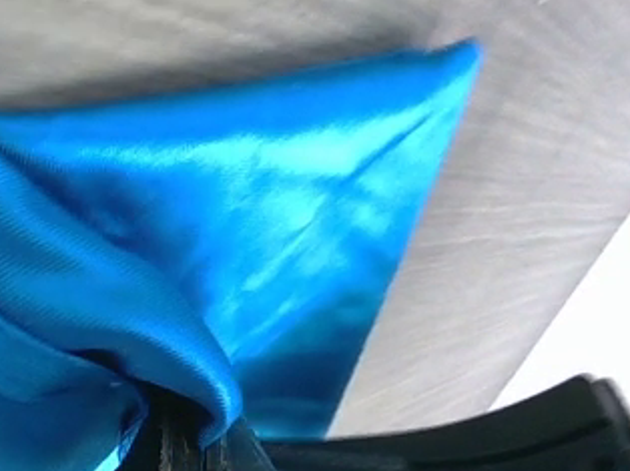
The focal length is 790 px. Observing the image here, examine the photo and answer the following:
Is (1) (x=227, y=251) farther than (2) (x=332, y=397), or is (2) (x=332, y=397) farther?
(2) (x=332, y=397)

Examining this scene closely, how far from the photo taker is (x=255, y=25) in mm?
150

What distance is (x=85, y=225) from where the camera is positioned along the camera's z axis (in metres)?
0.130

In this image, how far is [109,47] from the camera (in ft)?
0.405

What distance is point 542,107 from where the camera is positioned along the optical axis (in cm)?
31.2

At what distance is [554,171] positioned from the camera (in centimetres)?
38.4

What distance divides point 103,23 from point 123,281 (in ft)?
0.133

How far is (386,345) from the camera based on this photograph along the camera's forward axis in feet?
1.089

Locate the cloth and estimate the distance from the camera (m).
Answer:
[175,297], 0.138 m

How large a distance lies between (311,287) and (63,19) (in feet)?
0.358

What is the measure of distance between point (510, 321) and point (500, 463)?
319 mm

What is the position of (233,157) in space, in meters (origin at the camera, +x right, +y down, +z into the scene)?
(-0.016, -0.015, 0.150)

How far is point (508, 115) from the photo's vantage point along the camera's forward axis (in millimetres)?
288

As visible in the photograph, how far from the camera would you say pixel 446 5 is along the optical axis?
0.206 metres

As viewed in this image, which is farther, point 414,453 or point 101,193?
point 414,453

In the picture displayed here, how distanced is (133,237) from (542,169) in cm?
25.8

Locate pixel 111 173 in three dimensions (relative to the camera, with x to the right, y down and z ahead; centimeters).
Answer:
(-3.4, -1.0, 12.9)

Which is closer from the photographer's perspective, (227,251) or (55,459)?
(55,459)
